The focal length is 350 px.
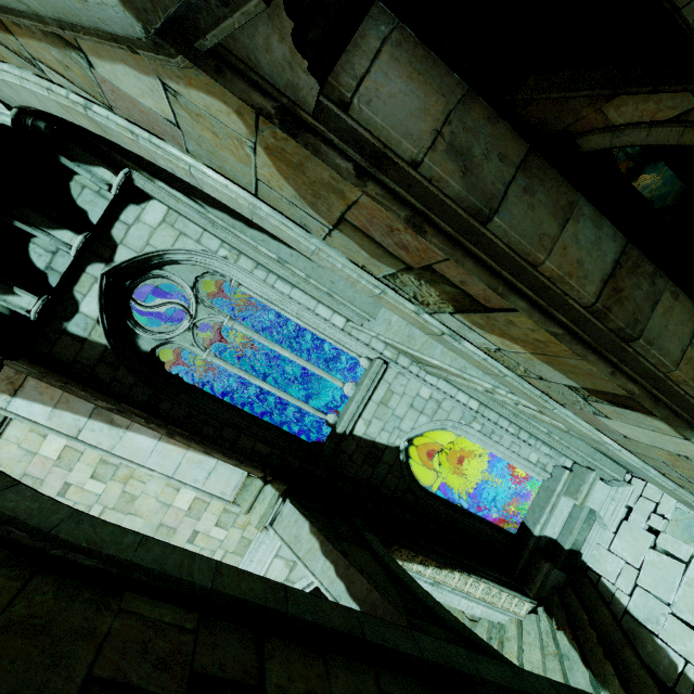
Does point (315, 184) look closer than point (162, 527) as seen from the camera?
Yes

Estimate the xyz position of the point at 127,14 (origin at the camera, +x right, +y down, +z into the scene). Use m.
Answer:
(-0.93, -1.41, 1.47)

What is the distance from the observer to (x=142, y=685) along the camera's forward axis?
2402mm

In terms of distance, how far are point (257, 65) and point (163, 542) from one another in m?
4.10

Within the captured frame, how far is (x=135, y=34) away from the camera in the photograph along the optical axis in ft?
5.17

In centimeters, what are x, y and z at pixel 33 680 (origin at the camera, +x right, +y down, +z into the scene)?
(-192, 204, 212)

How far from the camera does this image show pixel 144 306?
6.69 metres

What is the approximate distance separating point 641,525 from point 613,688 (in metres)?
3.45

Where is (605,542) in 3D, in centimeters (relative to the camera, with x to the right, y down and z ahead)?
(671, 508, 900)

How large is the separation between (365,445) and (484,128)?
702 cm

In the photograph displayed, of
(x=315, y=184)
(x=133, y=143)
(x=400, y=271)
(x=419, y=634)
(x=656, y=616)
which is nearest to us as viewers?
(x=315, y=184)

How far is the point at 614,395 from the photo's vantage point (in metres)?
2.90

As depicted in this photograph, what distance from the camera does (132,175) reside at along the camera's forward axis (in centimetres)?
589

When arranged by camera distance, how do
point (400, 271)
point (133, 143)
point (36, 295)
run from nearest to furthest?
point (400, 271) < point (133, 143) < point (36, 295)

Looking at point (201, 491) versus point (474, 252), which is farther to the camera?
point (201, 491)

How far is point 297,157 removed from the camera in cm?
205

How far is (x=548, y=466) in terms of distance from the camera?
9.40 m

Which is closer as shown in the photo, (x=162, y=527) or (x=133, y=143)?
(x=133, y=143)

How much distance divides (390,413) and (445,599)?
475cm

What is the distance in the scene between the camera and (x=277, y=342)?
1526 cm

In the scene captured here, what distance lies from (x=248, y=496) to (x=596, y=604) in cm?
871

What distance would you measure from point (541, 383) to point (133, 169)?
22.5ft

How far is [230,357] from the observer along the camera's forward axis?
1161cm
